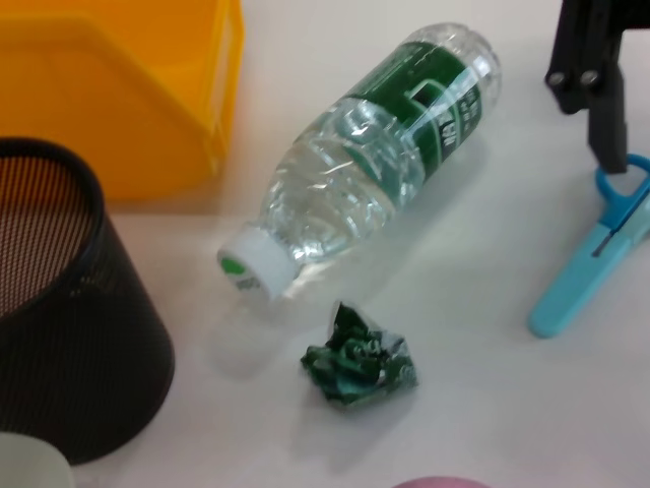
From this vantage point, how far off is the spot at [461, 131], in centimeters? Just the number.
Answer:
30.7
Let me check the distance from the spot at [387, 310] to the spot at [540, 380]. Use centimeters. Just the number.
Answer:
7.1
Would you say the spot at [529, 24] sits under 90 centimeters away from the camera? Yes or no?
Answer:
yes
